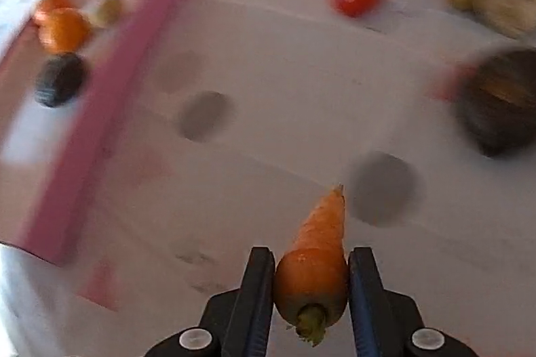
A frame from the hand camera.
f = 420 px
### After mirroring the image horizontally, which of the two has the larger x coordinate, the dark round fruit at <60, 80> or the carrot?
the dark round fruit

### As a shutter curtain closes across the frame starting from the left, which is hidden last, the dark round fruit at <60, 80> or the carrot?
the carrot

